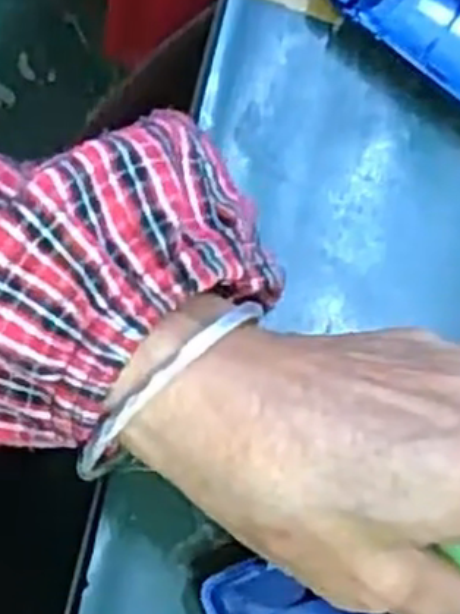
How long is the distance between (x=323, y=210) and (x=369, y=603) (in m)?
0.13

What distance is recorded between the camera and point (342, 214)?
34.9cm

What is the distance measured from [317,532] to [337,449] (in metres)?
0.02

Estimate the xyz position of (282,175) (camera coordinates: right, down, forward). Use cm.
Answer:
(1.7, -4.5, 35.1)

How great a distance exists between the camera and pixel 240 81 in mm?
355

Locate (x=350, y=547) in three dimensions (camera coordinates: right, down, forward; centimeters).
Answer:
(2.9, 5.8, 25.6)

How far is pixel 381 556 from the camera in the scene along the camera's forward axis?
259mm

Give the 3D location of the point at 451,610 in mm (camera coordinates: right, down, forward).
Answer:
(58, 81, 288)

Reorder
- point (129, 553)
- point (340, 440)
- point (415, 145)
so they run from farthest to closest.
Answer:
point (415, 145)
point (129, 553)
point (340, 440)

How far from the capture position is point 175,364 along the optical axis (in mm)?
252

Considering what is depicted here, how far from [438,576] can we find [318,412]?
6.4cm

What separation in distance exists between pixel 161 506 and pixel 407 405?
9.3 centimetres

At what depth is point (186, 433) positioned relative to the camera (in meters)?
0.25

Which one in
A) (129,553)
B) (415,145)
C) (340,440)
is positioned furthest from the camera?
(415,145)

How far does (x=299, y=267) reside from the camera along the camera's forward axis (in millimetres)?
342

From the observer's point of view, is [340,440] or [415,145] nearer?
[340,440]

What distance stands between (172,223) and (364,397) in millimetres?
64

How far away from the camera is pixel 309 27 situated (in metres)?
0.36

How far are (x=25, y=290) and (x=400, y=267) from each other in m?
0.15

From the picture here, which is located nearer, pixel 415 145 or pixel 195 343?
pixel 195 343

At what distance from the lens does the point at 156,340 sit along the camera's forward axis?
0.838 feet

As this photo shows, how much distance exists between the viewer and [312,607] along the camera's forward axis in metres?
0.32
